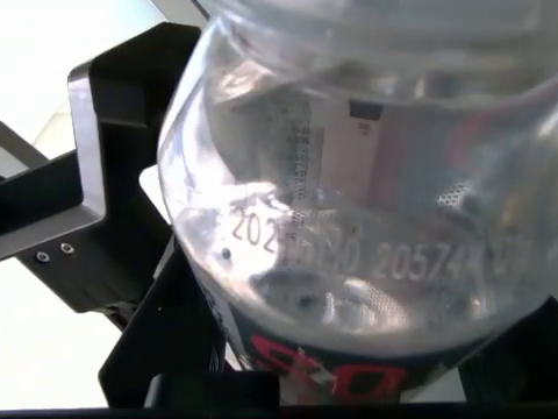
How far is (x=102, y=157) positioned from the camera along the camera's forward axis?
192mm

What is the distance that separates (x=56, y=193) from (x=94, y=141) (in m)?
0.06

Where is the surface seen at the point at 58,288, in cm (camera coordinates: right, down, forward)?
(-15.1, 5.4, 26.4)

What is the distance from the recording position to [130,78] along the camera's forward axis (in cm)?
15.6

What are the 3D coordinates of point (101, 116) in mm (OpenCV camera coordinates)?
(-77, -40, 166)

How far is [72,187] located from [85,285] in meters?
0.08

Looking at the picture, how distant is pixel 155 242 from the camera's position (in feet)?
0.86

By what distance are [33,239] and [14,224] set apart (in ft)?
0.08

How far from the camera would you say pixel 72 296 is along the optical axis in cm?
26.9

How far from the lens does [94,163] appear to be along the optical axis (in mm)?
196

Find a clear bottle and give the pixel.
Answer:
[390,163]

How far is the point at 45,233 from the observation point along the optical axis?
0.23m

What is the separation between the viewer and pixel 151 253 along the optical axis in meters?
0.26

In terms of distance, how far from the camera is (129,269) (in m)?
0.26
